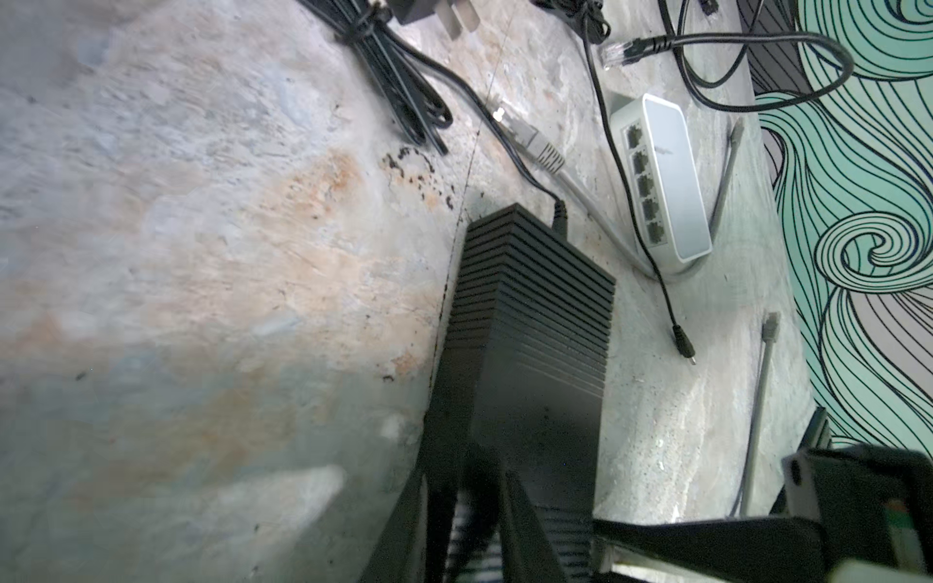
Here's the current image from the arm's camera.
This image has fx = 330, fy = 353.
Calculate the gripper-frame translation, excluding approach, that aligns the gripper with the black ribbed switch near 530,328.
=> 0.02 m right, 0.03 m up
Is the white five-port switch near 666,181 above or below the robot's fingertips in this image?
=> above
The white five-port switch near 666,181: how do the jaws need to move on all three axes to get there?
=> 0.13 m right, 0.06 m up, 0.15 m forward
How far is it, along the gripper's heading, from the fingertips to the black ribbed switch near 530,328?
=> 0.03 m
